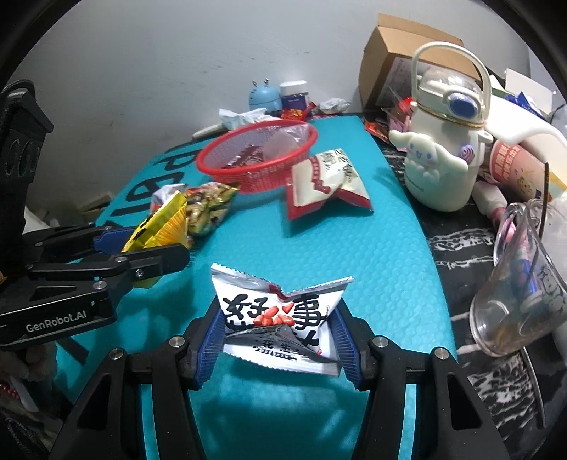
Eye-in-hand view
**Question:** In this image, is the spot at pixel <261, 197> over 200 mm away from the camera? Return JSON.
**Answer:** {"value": true}

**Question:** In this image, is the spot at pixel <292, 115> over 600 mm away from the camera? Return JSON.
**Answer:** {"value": false}

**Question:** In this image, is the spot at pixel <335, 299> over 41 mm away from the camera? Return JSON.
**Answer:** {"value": true}

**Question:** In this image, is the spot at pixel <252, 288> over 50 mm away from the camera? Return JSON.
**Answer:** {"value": true}

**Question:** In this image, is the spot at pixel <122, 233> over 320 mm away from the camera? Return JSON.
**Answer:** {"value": false}

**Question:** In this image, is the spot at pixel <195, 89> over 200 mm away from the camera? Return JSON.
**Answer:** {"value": true}

